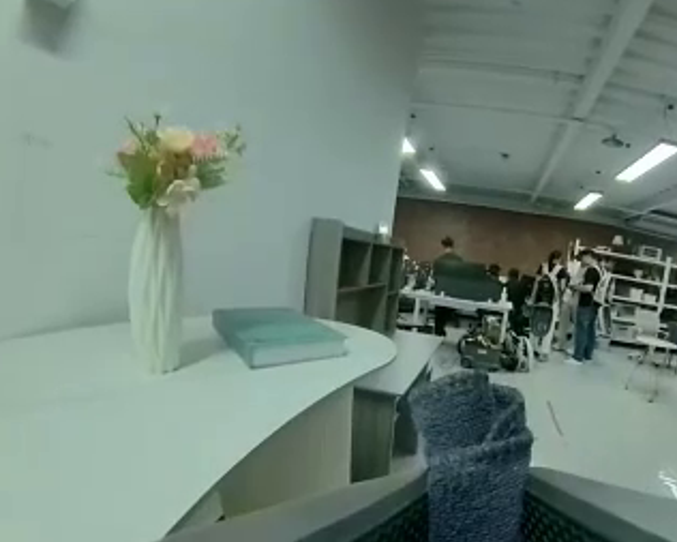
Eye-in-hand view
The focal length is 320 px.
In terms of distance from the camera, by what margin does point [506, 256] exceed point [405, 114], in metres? 2.33
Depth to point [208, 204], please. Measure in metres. 0.87
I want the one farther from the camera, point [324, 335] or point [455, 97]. point [455, 97]
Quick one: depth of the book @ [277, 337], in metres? 0.53
